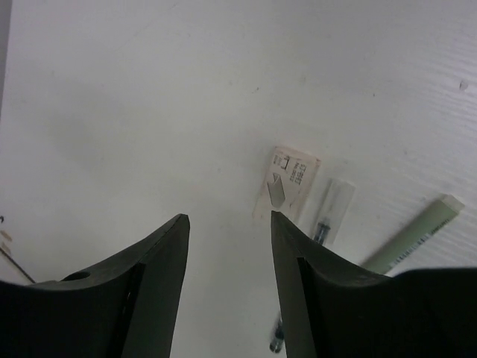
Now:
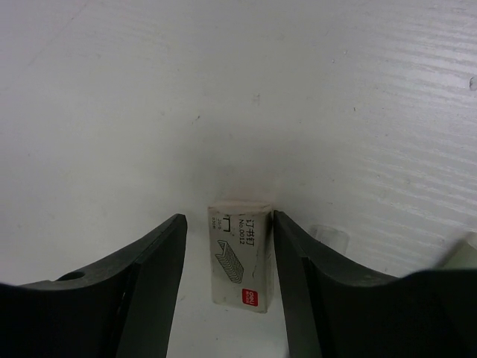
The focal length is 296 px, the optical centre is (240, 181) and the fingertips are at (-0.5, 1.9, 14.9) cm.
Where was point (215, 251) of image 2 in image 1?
[268, 180]
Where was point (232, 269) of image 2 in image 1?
[276, 197]
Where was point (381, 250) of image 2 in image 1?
[377, 201]
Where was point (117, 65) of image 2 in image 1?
[202, 44]
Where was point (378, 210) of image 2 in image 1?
[379, 171]
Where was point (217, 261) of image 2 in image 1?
[267, 187]
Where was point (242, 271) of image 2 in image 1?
[283, 200]
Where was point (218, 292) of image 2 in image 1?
[258, 210]
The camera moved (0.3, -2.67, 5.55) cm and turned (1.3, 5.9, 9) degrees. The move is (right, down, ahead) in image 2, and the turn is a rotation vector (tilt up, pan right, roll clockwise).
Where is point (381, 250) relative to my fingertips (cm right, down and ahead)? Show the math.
Same point in image 1: (377, 201)
Lens distortion: small
With the camera's turn undone = (377, 201) rotated by (-1.3, -5.9, -9) degrees = (344, 188)
Shift in y = 188 - 250 = -62 px
Pixels from centre = 188 - 181 = 7 px
Depth = (focal length * move down - pixels from centre * move ahead) / shift = (296 * (-2.67) - 7 * 5.55) / (-62) = (-790.32 - 38.85) / (-62) = -829.17 / (-62) = 13.4 cm
Right of the camera = (x - centre x) * depth / focal length = (381 - 240) * 13.4 / 296 = 6.4 cm
Down from the camera = (y - centre y) * depth / focal length = (250 - 181) * 13.4 / 296 = 3.1 cm
From the fingertips = (right, down, depth) - fingertips = (6.4, 3.1, 13.4) - (-0.5, 1.9, 14.9) = (6.9, 1.2, -1.5) cm
Would the fingertips close on that exact spot? no
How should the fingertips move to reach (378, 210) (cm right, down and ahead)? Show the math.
Same point in image 1: (379, 171)
Lens distortion: small
With the camera's turn undone = (379, 171) rotated by (-1.3, -5.9, -9) degrees = (341, 160)
Shift in y = 160 - 210 = -50 px
Pixels from centre = 160 - 181 = -21 px
Depth = (focal length * move down - pixels from centre * move ahead) / shift = (296 * (-2.67) - (-21) * 5.55) / (-50) = (-790.32 - (-116.55)) / (-50) = -673.77 / (-50) = 13.5 cm
Right of the camera = (x - centre x) * depth / focal length = (378 - 240) * 13.5 / 296 = 6.3 cm
Down from the camera = (y - centre y) * depth / focal length = (210 - 181) * 13.5 / 296 = 1.3 cm
From the fingertips = (right, down, depth) - fingertips = (6.3, 1.3, 13.5) - (-0.5, 1.9, 14.9) = (6.8, -0.6, -1.4) cm
Would the fingertips close on that exact spot? no
